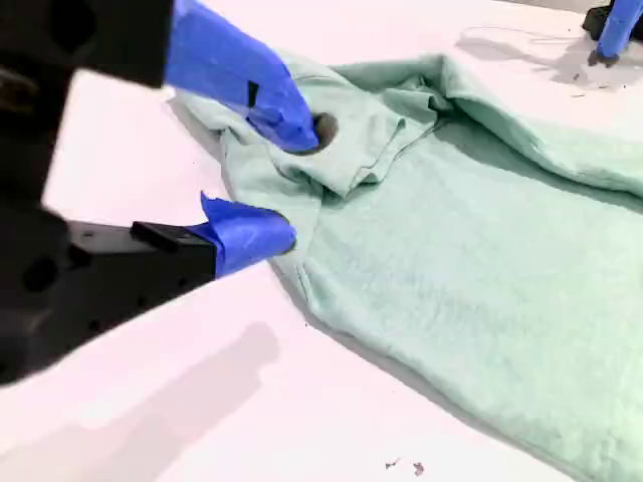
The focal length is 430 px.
Query: If you measured straight from the surface at (7, 456) to the surface at (178, 328) with a ruler, what would you get, in inches?
Result: 2.2
Query: i need the depth for the surface at (27, 467)
In inches, please.
Result: 4.7
Query: Let me know the depth of the surface at (178, 328). In inches, please.
Result: 6.0
Query: What's nearer the camera in this picture, the surface at (262, 317) or the surface at (128, 402)?
Result: surface at (128, 402)
Query: How far do you reckon the surface at (128, 402) is from the surface at (62, 382), in inches?
Result: 0.9
Query: How far from the camera would you say the surface at (7, 456) is, in inches?
Result: 4.7
